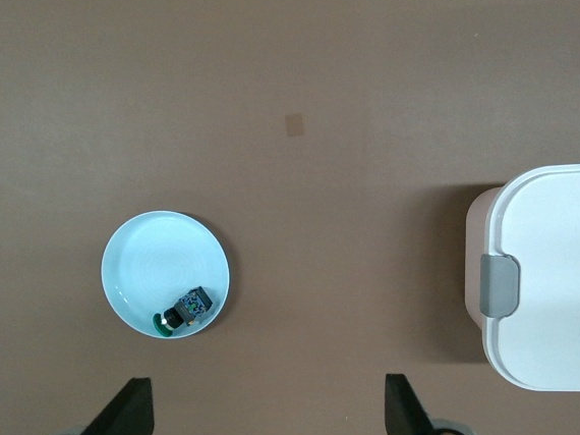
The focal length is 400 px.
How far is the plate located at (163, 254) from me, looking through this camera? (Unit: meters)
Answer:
0.570 meters
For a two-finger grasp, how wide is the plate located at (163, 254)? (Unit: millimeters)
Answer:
184 millimeters
